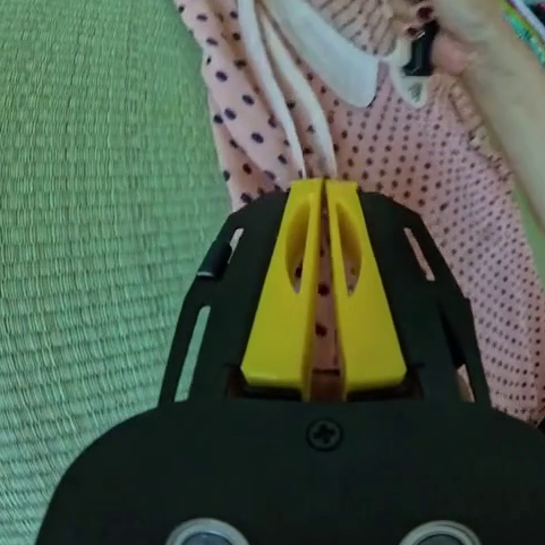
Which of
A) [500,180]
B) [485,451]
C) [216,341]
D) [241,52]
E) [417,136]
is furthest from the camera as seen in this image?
[500,180]

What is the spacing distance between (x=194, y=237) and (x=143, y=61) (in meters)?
0.119

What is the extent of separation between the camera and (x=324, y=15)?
26.7cm

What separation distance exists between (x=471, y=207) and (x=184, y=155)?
14.10 inches

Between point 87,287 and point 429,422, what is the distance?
0.501ft

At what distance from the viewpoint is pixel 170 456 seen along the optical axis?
2.17 inches

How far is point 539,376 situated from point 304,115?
487 millimetres

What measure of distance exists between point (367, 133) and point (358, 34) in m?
0.154

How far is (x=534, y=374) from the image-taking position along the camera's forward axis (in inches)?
14.10

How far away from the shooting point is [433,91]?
1.203ft

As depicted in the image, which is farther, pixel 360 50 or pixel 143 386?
pixel 360 50

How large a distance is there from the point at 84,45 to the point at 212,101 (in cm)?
9.4

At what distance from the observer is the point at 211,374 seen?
0.233ft

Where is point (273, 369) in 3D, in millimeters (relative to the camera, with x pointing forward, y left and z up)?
(70, 0, -22)

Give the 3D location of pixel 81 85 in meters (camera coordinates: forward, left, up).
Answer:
(0.148, 0.117, 0.099)

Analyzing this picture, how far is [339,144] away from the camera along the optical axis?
245 mm

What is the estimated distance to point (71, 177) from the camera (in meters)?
0.146

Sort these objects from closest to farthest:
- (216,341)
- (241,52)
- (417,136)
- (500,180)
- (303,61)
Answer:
(216,341) → (241,52) → (303,61) → (417,136) → (500,180)

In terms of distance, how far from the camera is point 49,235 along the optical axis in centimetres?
13.9

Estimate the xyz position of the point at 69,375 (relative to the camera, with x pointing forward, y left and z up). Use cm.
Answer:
(13.7, 9.7, -5.3)

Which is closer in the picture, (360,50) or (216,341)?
(216,341)

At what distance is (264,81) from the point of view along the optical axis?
0.645 ft

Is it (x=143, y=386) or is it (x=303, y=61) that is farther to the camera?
(x=303, y=61)
